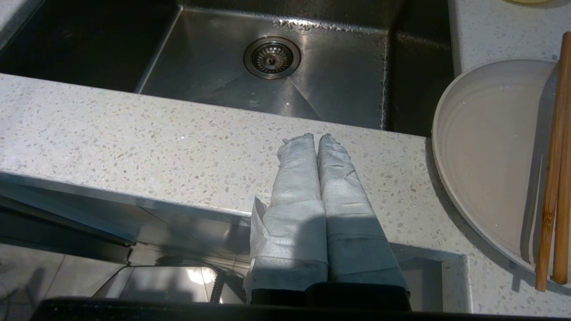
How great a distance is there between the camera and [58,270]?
3.422ft

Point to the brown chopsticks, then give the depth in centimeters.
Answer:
(553,169), 21.5 centimeters

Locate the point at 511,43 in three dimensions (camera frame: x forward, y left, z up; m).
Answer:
(0.312, -0.244, 0.127)

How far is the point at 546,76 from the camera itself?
25.9 centimetres

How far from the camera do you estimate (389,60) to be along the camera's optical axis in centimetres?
58.3

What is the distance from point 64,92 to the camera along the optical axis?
286mm

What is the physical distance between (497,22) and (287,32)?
403 millimetres

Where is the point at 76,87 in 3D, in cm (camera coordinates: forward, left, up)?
(29.0, 21.1, 7.4)

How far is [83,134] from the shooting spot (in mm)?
265

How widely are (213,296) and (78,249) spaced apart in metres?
0.397

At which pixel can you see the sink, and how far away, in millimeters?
(330, 76), 578 millimeters

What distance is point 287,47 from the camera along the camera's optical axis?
24.05 inches

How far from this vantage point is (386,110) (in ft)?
1.751

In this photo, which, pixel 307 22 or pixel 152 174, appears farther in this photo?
pixel 307 22

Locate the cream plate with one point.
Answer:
[486,151]

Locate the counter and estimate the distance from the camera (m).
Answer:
(134, 133), 0.266 m

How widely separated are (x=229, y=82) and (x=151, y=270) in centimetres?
58.2

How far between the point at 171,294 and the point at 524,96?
84.9 cm

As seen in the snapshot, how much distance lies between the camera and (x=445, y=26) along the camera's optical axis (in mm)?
359

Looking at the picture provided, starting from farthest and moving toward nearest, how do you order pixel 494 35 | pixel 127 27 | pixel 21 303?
pixel 21 303, pixel 127 27, pixel 494 35

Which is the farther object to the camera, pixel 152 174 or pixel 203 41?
pixel 203 41
